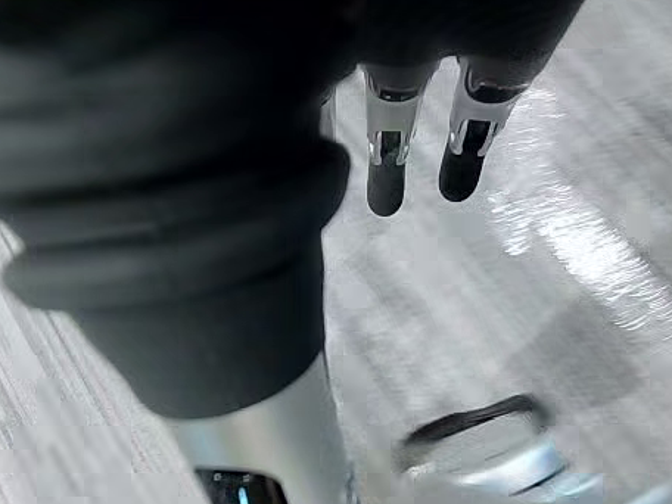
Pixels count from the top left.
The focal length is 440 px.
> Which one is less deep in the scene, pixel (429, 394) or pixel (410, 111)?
Pixel (410, 111)
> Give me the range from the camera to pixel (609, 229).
Around 49.2 centimetres
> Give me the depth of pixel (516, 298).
Around 50.2 centimetres
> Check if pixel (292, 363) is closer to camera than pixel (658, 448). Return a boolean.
True
